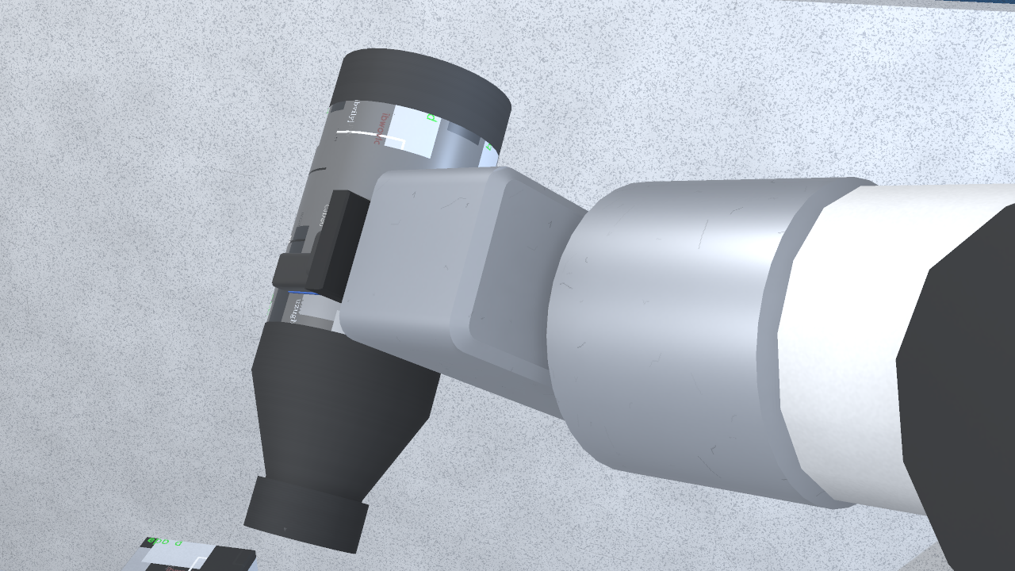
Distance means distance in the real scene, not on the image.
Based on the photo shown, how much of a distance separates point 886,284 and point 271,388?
17.1cm

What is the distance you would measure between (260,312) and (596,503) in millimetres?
286

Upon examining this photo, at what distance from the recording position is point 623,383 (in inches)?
9.79

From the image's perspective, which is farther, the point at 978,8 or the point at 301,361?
the point at 978,8

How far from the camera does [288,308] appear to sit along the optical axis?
33.3 cm

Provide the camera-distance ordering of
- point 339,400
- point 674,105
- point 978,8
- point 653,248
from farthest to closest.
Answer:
point 674,105 > point 978,8 > point 339,400 > point 653,248

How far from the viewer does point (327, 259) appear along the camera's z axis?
10.85 inches

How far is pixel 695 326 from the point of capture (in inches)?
9.26

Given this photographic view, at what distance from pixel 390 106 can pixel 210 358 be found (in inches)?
27.84

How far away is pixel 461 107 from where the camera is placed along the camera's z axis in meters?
0.342

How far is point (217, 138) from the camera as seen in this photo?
92.4cm

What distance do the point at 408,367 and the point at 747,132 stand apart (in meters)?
0.514

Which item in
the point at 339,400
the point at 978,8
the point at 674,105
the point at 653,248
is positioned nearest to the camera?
the point at 653,248

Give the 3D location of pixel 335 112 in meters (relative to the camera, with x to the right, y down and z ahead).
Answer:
(-0.046, -0.046, 0.348)

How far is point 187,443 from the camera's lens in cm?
105.3

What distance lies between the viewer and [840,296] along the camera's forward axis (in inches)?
8.62

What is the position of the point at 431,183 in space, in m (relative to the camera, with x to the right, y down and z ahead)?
(-0.015, -0.021, 0.267)

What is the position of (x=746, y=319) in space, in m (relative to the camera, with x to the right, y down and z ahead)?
(0.042, 0.006, 0.228)

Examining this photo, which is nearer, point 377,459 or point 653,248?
point 653,248

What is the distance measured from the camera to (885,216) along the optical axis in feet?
0.733

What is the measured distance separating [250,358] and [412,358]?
0.737m

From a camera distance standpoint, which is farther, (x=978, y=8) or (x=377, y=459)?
(x=978, y=8)
